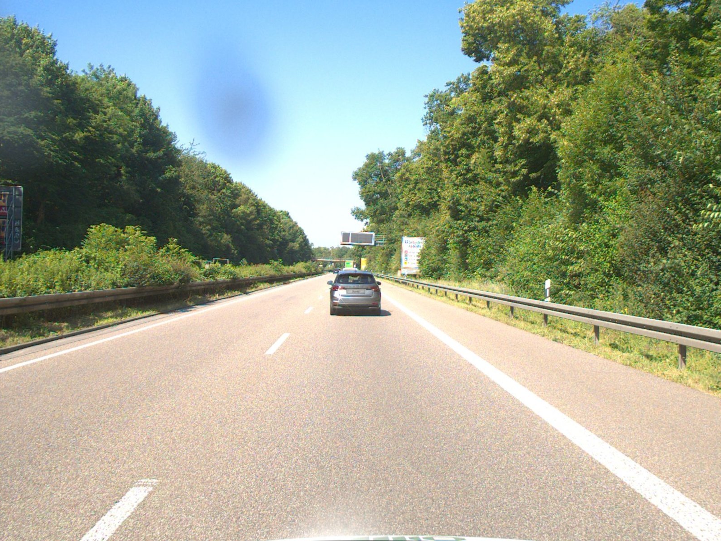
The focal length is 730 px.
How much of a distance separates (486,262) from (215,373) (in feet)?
110

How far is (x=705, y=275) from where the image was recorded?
14829 millimetres

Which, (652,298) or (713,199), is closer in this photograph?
(713,199)

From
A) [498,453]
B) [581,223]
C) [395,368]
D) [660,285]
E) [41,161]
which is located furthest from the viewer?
[41,161]

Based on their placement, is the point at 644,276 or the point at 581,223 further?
the point at 581,223

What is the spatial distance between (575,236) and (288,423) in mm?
17901

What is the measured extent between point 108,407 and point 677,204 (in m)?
13.0

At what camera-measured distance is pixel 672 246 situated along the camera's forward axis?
16.0 meters

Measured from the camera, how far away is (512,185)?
4095 centimetres

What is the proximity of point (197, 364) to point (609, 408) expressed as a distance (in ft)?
21.4

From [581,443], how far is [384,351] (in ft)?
24.3

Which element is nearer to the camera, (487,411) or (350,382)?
(487,411)

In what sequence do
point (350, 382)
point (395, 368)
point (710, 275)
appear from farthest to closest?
1. point (710, 275)
2. point (395, 368)
3. point (350, 382)

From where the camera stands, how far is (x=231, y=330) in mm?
18199

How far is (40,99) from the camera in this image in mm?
53770

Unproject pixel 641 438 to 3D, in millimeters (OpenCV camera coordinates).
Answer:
(2643, 1504, 6817)

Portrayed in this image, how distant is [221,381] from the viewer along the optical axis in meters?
9.97

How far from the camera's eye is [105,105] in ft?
205

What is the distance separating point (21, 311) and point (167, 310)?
9848 millimetres

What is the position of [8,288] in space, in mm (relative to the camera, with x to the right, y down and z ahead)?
(-7039, 338, 14654)

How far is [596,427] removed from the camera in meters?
7.31

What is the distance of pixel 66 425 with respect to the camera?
7108 millimetres

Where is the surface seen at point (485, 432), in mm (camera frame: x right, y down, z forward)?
(1212, 1495, 7045)
